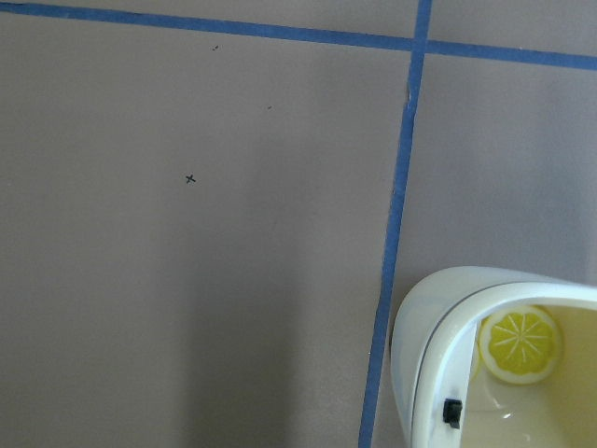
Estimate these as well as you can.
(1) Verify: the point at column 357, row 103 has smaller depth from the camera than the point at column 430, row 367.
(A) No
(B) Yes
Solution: A
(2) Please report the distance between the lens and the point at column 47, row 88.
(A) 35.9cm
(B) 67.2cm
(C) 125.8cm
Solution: A
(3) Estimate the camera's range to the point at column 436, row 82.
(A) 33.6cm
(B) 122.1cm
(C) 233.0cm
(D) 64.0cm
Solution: A
